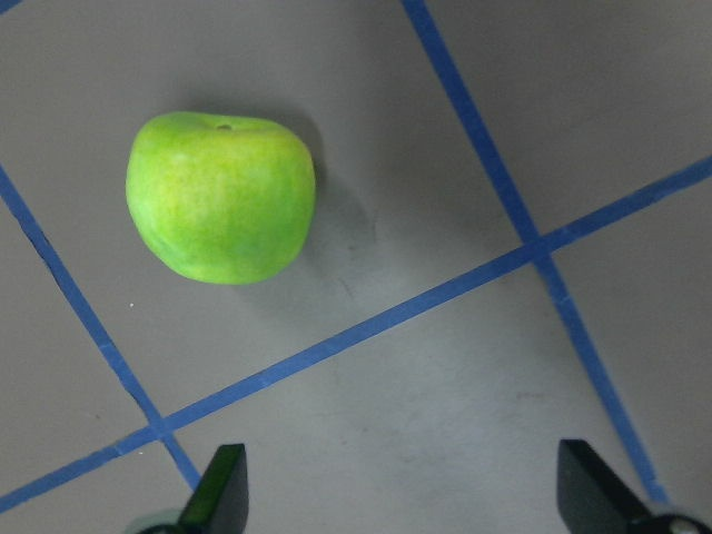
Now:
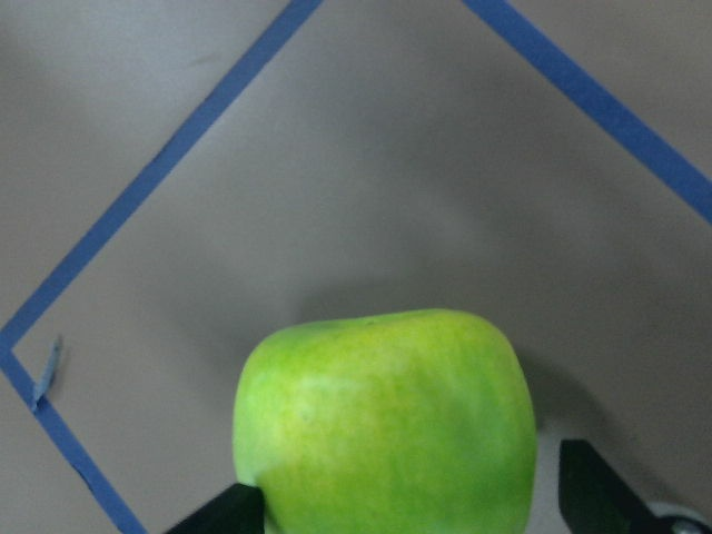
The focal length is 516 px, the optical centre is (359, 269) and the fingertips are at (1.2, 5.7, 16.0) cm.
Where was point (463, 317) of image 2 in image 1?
[283, 138]
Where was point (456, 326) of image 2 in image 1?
[277, 144]
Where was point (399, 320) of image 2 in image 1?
[245, 132]
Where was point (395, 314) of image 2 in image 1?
[246, 120]
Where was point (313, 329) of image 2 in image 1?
[189, 124]
